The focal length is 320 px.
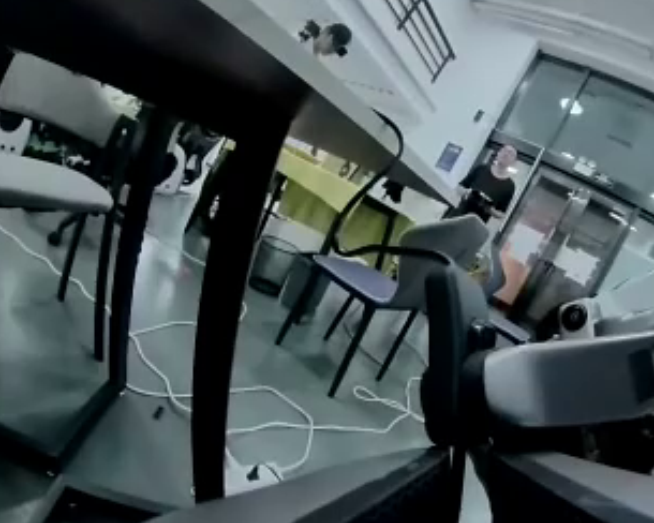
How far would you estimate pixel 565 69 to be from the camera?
3.912m

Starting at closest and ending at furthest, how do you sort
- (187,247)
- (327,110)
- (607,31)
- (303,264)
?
(327,110)
(303,264)
(187,247)
(607,31)

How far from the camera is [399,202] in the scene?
15.945 ft

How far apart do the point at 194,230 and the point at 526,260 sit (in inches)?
157.02

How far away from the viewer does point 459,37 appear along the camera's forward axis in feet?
15.548

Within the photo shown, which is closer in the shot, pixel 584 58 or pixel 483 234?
pixel 483 234

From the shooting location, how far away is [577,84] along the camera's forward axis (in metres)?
3.759

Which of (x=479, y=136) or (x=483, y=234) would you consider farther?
(x=479, y=136)

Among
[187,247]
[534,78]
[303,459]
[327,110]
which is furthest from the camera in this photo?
[534,78]

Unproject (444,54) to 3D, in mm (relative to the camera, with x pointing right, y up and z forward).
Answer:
(1635, 3451, 4715)

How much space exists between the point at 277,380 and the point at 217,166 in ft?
5.104

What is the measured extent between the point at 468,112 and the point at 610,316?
5327 mm

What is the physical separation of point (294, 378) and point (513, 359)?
46.79 inches

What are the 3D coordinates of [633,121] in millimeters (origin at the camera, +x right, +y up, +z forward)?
(4184, 2297, 3176)

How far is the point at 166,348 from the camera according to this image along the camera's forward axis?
3.584 feet

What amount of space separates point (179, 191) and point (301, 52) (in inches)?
127.97

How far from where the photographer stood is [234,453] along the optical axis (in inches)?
30.90

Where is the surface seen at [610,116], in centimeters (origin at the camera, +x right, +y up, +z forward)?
(390.2, 236.3, 341.1)

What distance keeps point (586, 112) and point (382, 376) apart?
16.484 feet

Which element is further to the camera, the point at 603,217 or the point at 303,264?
the point at 603,217

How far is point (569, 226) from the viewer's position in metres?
3.642

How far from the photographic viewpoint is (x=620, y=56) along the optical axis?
3077 millimetres

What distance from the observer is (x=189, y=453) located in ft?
2.441
